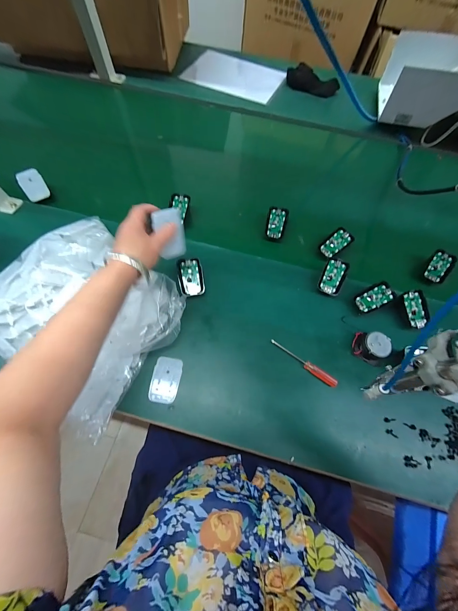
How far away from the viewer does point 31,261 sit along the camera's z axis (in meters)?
0.425

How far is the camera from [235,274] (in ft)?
1.616

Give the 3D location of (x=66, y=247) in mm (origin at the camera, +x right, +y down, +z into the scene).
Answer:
(-272, -97, 413)

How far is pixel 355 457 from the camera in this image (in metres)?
0.380

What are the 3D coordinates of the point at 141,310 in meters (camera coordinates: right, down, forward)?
(-0.151, 0.008, 0.426)

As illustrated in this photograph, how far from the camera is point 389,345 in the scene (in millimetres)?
419

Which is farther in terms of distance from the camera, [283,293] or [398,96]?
[398,96]

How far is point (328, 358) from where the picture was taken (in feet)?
1.448

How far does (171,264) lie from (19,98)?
1.062m

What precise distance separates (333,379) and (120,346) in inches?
13.99

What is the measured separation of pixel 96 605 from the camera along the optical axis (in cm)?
16.4

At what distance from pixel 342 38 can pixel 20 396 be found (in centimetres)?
157.1

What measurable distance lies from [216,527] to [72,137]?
4.318 feet

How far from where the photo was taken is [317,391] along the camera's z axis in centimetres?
41.7

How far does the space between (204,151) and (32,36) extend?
614 mm

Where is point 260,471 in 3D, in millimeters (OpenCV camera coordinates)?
(53, 277, 413)

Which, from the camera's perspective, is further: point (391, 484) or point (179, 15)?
point (179, 15)

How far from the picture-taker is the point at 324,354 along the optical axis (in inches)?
17.46

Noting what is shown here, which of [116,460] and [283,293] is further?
[116,460]

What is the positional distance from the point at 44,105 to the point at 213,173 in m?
0.670

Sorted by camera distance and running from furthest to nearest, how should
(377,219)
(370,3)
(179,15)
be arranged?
(370,3) > (179,15) > (377,219)

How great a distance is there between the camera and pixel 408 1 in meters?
0.880

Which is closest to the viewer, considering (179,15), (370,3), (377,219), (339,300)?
(339,300)
